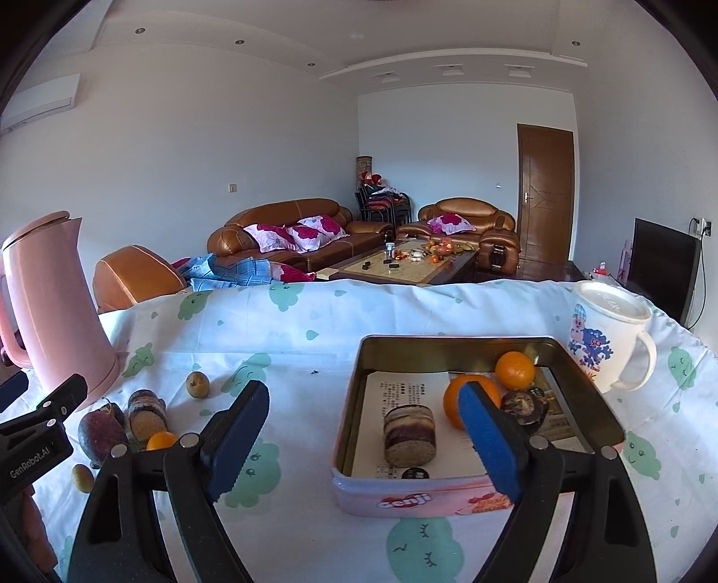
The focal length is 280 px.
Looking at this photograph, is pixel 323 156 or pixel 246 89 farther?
pixel 323 156

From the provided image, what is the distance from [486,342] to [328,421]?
0.534 ft

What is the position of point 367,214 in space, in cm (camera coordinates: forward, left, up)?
(396.4, -8.3, 141.8)

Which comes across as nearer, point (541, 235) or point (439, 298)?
point (439, 298)

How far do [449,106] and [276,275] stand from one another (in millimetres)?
3909

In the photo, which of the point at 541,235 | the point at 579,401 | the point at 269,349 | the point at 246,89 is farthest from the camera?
the point at 541,235

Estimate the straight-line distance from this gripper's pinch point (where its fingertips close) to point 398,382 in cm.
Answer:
14.0

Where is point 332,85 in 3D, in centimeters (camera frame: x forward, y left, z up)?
(328.1, 46.5, 351.9)

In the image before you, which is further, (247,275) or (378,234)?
(378,234)

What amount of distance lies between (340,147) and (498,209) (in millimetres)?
2563

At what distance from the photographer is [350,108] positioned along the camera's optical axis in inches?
148.45

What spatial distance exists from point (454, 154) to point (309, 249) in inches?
110.78

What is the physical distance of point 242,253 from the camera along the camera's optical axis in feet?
7.301

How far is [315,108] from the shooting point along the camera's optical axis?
10.379ft

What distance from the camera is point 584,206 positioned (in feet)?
8.948

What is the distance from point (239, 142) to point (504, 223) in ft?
11.156

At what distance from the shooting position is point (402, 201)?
12.972 feet

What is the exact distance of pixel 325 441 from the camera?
0.652 ft

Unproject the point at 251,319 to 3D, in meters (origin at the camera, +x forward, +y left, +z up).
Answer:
(0.312, 0.132, -0.013)

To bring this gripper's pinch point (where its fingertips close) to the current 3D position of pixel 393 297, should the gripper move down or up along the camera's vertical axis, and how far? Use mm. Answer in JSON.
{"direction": "up", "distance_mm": 50}

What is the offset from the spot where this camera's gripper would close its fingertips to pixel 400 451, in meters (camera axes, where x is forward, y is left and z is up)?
(0.032, -0.024, -0.057)

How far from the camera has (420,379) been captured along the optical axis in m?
0.263

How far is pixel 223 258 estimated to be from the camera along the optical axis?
7.323ft

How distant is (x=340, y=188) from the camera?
3987mm

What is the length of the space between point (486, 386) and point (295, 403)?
0.166 metres

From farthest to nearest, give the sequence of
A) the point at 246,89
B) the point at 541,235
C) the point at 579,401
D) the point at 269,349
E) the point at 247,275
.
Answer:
1. the point at 541,235
2. the point at 246,89
3. the point at 247,275
4. the point at 269,349
5. the point at 579,401

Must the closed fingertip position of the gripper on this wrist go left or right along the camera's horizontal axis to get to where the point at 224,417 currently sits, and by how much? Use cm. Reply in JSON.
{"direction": "left", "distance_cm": 4.7}
